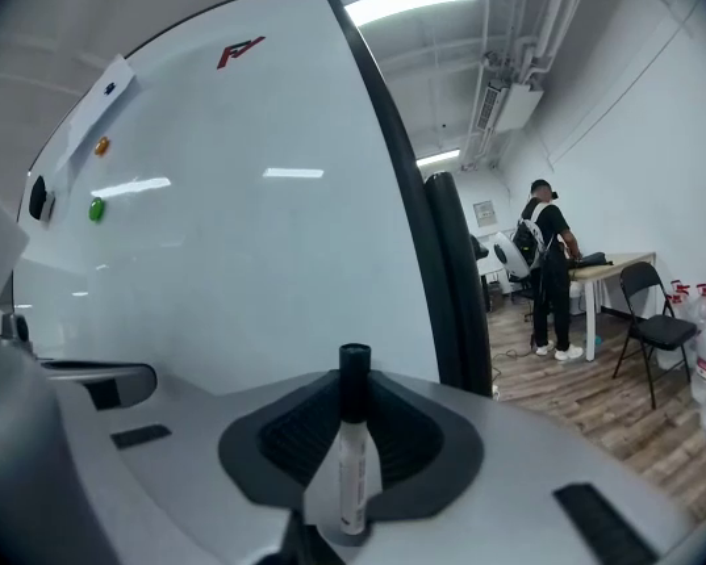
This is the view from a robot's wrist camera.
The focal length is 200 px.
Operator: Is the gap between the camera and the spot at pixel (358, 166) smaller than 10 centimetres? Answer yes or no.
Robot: No
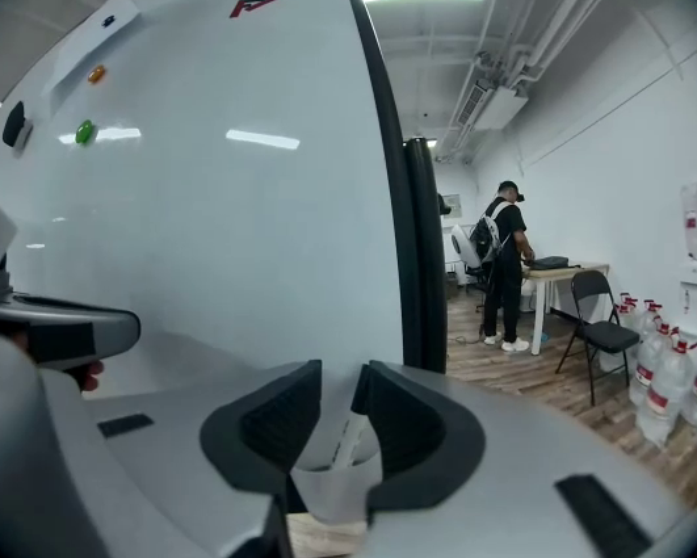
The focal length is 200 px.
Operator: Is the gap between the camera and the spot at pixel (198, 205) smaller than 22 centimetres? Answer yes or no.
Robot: Yes
